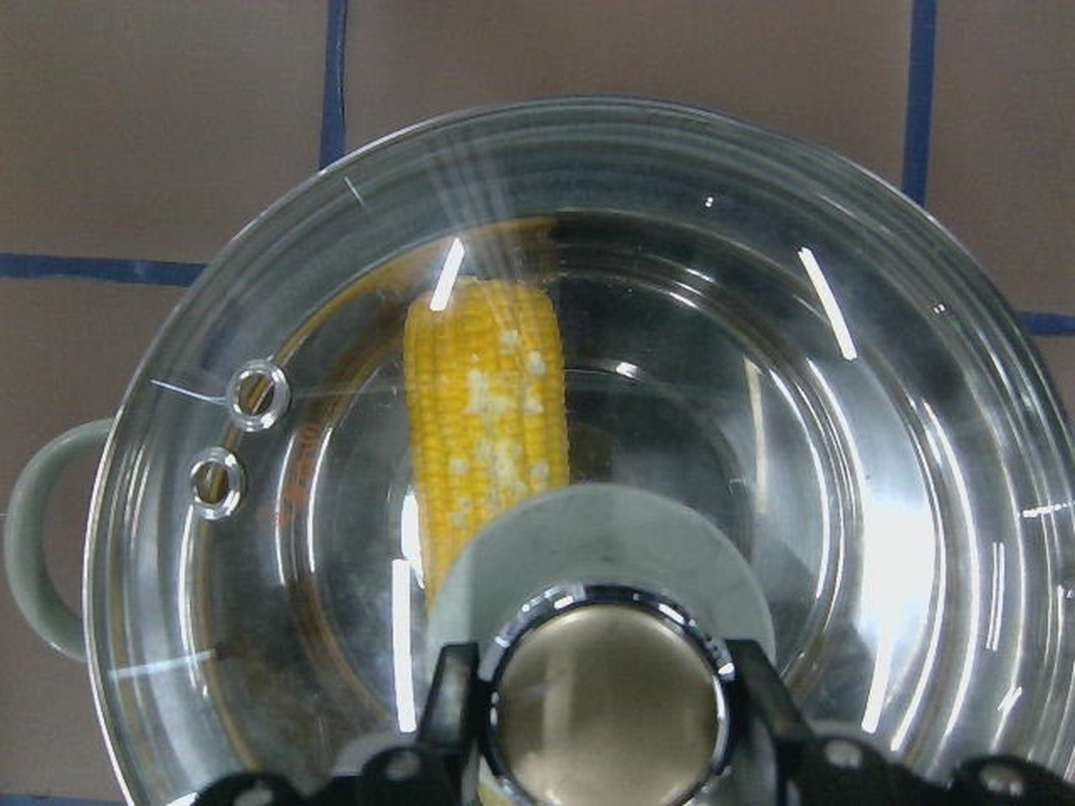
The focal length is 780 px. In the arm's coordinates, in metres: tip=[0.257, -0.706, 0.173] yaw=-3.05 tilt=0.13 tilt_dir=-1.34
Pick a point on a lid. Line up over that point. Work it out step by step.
Lid: pixel (524, 301)
Where the gripper would land: (598, 684)
Offset right in the image ≈ -0.016 m
Offset up in the image ≈ 0.089 m
Image right, in the arm's axes = (cos(yaw), sin(yaw)) = (cos(-3.05), sin(-3.05)) = (-0.996, -0.091)
Image up, in the arm's axes = (-sin(yaw), cos(yaw)) = (0.091, -0.996)
Move = offset right × image right + offset up × image up = -0.016 × (-0.996, -0.091) + 0.089 × (0.091, -0.996) = (0.024, -0.087) m
Goal = tip + move = (0.257, -0.706) + (0.024, -0.087) = (0.281, -0.793) m
Length of the move = √(0.024² + (-0.087)²) = 0.090 m
Lined up before moving (within 0.02 m)? 0.090 ≥ 0.02, so no
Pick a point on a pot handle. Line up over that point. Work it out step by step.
Pot handle: pixel (51, 617)
Where the gripper would land: (598, 684)
Offset right in the image ≈ -0.145 m
Offset up in the image ≈ 0.003 m
Image right, in the arm's axes = (cos(yaw), sin(yaw)) = (cos(-3.05), sin(-3.05)) = (-0.996, -0.091)
Image up, in the arm's axes = (-sin(yaw), cos(yaw)) = (0.091, -0.996)
Move = offset right × image right + offset up × image up = -0.145 × (-0.996, -0.091) + 0.003 × (0.091, -0.996) = (0.145, 0.010) m
Goal = tip + move = (0.257, -0.706) + (0.145, 0.010) = (0.402, -0.696) m
Length of the move = √(0.145² + 0.010²) = 0.145 m
Lined up before moving (within 0.02 m)? 0.145 ≥ 0.02, so no
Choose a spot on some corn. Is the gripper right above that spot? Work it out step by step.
Corn: pixel (482, 360)
Where the gripper would land: (598, 684)
Offset right in the image ≈ -0.029 m
Offset up in the image ≈ 0.072 m
Image right, in the arm's axes = (cos(yaw), sin(yaw)) = (cos(-3.05), sin(-3.05)) = (-0.996, -0.091)
Image up, in the arm's axes = (-sin(yaw), cos(yaw)) = (0.091, -0.996)
Move = offset right × image right + offset up × image up = -0.029 × (-0.996, -0.091) + 0.072 × (0.091, -0.996) = (0.035, -0.069) m
Goal = tip + move = (0.257, -0.706) + (0.035, -0.069) = (0.292, -0.775) m
Length of the move = √(0.035² + (-0.069)²) = 0.077 m
Lined up (within 0.02 m)? 0.077 ≥ 0.02, so no
